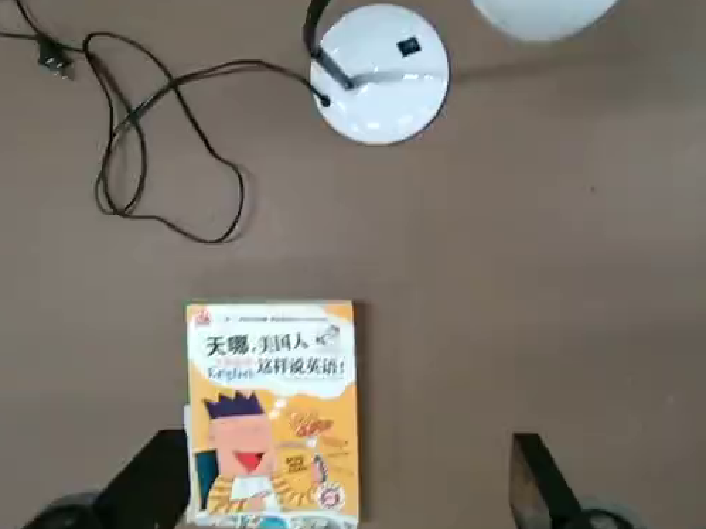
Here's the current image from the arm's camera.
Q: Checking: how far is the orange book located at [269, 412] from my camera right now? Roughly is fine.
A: Roughly 572 mm from the viewpoint.
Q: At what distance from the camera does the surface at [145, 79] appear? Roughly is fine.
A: Looks like 616 mm.
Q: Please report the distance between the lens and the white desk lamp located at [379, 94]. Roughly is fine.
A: About 556 mm.
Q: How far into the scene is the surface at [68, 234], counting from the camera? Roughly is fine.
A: It's 636 mm away.
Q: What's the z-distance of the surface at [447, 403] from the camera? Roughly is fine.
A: It's about 567 mm away.
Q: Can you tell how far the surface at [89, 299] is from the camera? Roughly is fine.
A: The depth is 634 mm.
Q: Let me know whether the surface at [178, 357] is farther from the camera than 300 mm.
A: yes
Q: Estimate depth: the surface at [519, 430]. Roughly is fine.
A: The camera is 556 mm from the surface at [519, 430].
